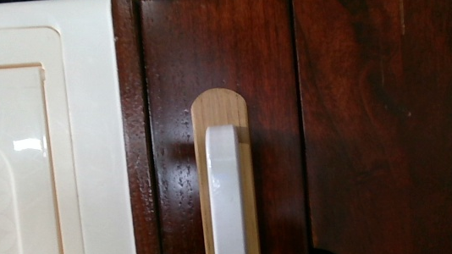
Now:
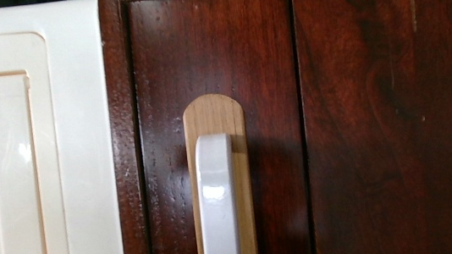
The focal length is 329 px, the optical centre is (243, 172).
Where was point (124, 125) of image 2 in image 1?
[136, 116]
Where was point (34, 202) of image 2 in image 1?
[48, 188]
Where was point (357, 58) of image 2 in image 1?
[351, 58]
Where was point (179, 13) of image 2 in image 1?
[187, 13]
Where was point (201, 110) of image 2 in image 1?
[208, 103]
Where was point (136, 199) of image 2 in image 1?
[146, 185]
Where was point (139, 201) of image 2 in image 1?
[148, 187]
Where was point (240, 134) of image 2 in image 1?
[244, 125]
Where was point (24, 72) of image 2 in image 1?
[39, 64]
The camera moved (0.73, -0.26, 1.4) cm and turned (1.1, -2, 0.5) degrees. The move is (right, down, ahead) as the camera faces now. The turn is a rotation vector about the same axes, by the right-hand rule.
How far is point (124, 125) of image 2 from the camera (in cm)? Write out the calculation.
Match in image 1: (136, 116)
Lens distortion: small
Without the rotation = (136, 116) rotated by (-1.1, 2, -0.5) degrees = (148, 124)
Disparity in x = 148 - 124 = 24 px
Pixels from centre = 148 - 243 = -95 px
Depth = (focal length * move right - pixels from centre * move ahead) / disparity = (329 * 0.73 - (-95) * 1.4) / 24 = (240.17 - (-133)) / 24 = 373.17 / 24 = 15.5 cm
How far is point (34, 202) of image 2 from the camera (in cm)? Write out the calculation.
Match in image 1: (48, 188)
Lens distortion: small
Without the rotation = (48, 188) rotated by (-1.1, 2, -0.5) degrees = (63, 196)
Disparity in x = 63 - 34 = 29 px
Pixels from centre = 63 - 243 = -180 px
Depth = (focal length * move right - pixels from centre * move ahead) / disparity = (329 * 0.73 - (-180) * 1.4) / 29 = (240.17 - (-252)) / 29 = 492.17 / 29 = 17.0 cm
